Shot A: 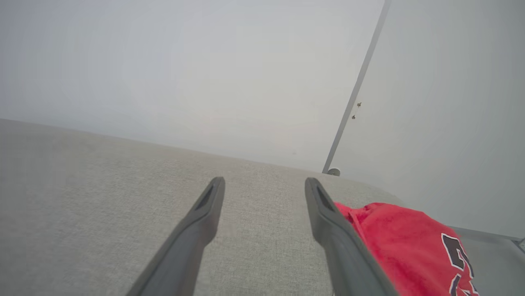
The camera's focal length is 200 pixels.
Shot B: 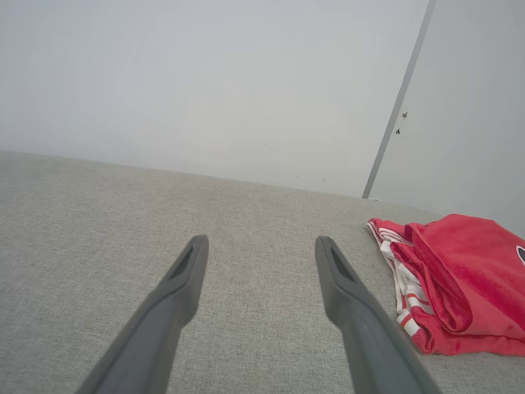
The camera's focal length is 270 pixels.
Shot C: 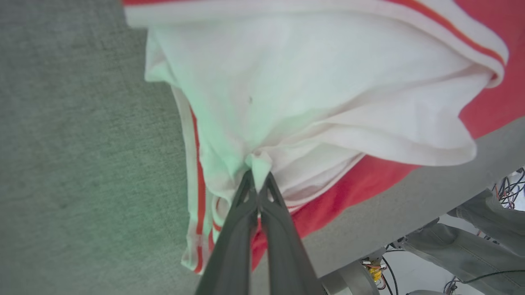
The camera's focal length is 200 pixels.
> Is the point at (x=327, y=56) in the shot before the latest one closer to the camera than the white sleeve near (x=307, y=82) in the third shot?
No
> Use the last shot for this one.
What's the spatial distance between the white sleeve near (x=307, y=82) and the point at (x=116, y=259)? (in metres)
0.144 meters
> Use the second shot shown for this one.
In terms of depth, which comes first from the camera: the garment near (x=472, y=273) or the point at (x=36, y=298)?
The point at (x=36, y=298)
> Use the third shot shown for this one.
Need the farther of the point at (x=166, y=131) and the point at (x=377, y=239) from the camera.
The point at (x=377, y=239)
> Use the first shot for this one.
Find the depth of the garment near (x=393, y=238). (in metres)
0.246 meters
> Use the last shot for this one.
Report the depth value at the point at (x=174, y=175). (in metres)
0.104 meters
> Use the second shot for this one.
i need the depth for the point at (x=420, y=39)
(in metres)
0.541 meters
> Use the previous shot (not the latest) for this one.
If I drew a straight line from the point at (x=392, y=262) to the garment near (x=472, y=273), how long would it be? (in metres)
0.071 meters
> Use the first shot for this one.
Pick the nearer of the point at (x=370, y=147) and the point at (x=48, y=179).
The point at (x=48, y=179)
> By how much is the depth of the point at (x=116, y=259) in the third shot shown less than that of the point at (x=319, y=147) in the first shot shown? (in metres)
0.473 meters
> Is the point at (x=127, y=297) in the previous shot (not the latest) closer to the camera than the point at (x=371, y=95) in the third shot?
No
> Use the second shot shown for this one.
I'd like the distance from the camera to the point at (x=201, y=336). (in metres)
0.202 meters
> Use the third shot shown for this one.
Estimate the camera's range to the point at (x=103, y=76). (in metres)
0.082 meters
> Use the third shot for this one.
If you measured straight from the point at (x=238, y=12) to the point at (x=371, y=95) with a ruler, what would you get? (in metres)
0.081 meters
